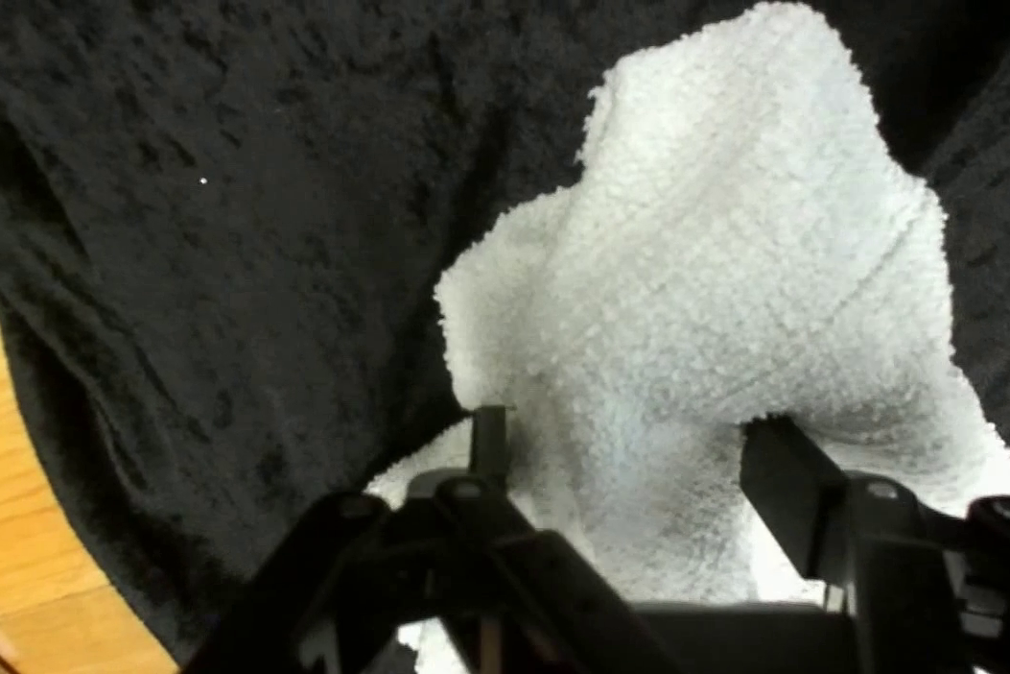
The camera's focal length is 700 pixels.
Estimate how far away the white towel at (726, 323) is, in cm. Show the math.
Real span ~ 9.3 cm
Edge pixels: (513, 424), (944, 222)
Span in the image = sqrt((944 - 513)**2 + (424 - 222)**2) = 476 px
Distance from the camera = focal length * real span / span in the image = 700 * 9.3 / 476 = 13.7 cm
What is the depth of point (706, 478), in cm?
14.8
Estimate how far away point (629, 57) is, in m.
0.156
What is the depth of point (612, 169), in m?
0.144
